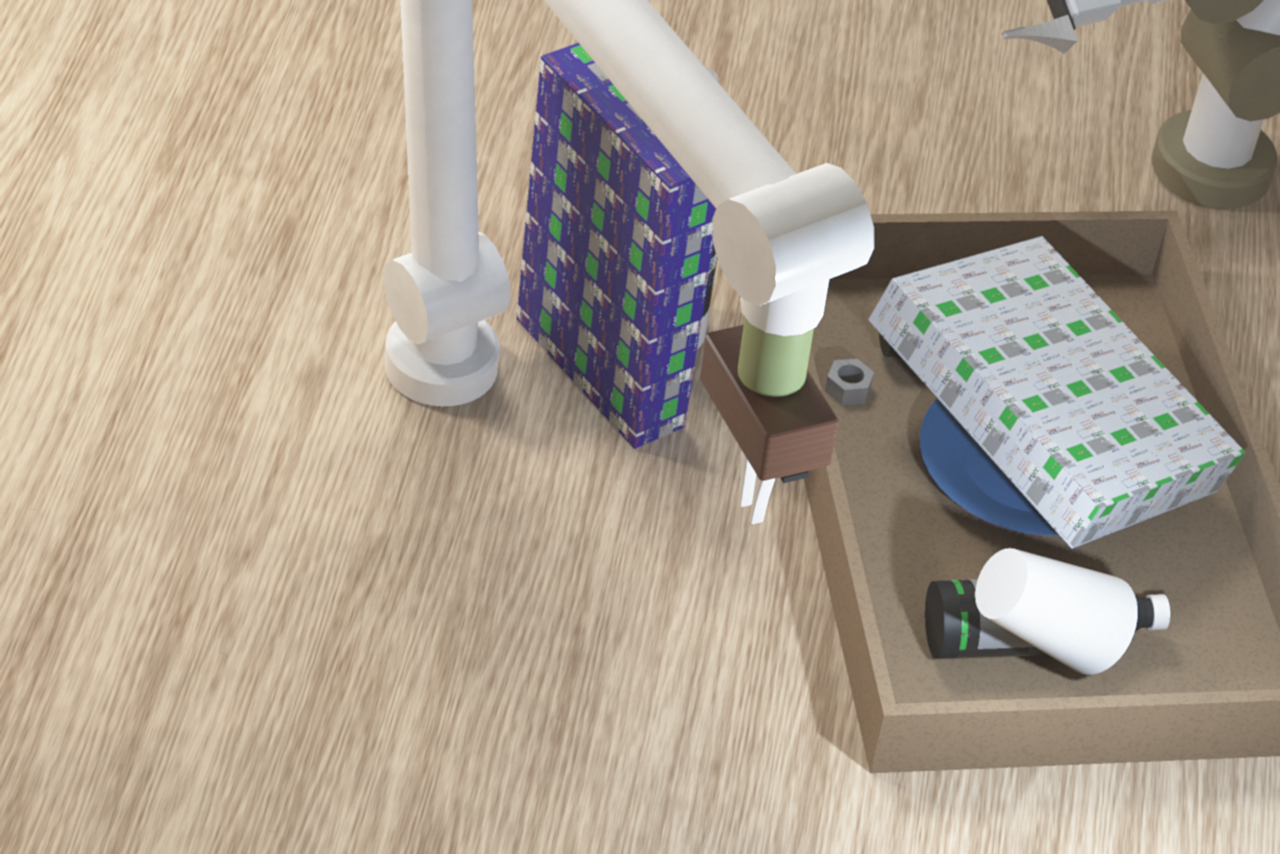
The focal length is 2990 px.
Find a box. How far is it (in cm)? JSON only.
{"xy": [1056, 389], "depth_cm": 259.3}
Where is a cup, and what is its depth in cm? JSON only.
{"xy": [1059, 608], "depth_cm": 240.0}
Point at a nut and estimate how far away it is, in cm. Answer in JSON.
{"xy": [852, 374], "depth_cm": 275.6}
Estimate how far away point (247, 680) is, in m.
2.449
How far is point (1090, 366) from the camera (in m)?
2.635
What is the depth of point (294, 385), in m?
2.692
